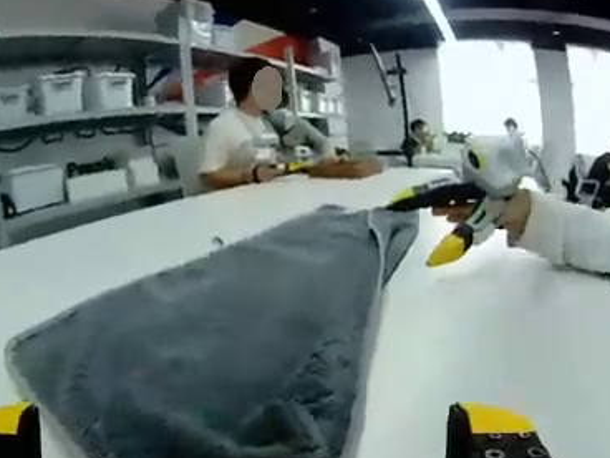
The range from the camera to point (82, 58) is 214.5 centimetres.
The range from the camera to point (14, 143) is 178.9 centimetres.
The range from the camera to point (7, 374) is 20.0 centimetres.
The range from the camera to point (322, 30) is 494.8 centimetres.
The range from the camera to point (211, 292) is 35.9 centimetres.
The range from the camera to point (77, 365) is 21.3 centimetres.
